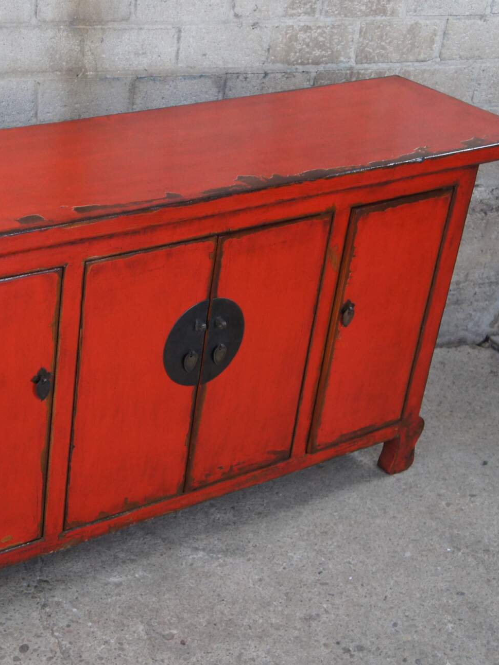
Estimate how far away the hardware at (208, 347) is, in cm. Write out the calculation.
Opposite edges: (203, 300), (203, 383)
Physical size ≈ 17.4 cm
Size in pixels = 383 − 300 = 83 px
Focal length ≈ 1230 px
Depth = focal length × physical size / size in pixels = 1230 × 17.4 / 83 = 257.9 cm
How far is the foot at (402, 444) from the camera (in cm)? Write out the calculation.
Opposite edges: (416, 416), (395, 474)
Physical size ≈ 16.0 cm
Size in pixels = √((416 − 395)² + (474 − 416)²) = 62 px
Depth = focal length × physical size / size in pixels = 1230 × 16.0 / 62 = 317.4 cm
